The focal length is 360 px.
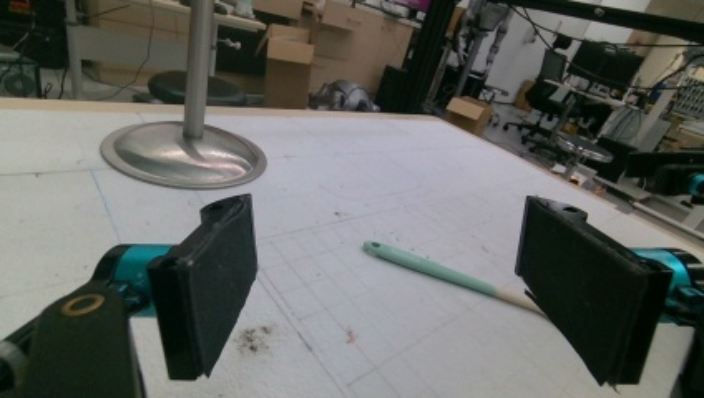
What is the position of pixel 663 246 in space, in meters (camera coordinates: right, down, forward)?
(0.431, 0.066, 0.494)

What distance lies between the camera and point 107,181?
0.929 feet

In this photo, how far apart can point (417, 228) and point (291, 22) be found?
108.18 inches

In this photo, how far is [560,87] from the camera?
3.383m

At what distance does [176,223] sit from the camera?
0.858ft

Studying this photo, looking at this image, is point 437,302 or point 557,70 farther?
point 557,70

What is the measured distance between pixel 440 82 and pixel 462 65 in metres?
0.260

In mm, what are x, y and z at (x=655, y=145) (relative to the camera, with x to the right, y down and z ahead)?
(2517, -448, 2968)

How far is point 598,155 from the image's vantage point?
196.4cm

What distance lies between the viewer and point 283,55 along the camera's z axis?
2122 mm

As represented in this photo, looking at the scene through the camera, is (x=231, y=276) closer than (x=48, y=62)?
Yes

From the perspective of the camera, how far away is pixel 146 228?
0.816 feet

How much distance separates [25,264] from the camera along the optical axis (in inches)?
7.80

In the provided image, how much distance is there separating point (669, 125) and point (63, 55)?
13.590 feet

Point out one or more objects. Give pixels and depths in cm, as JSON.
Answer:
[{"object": "brush", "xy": [432, 267], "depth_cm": 28.7}]

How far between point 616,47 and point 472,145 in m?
3.258

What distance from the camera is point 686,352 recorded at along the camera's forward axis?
287 millimetres

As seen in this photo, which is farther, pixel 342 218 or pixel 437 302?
pixel 342 218
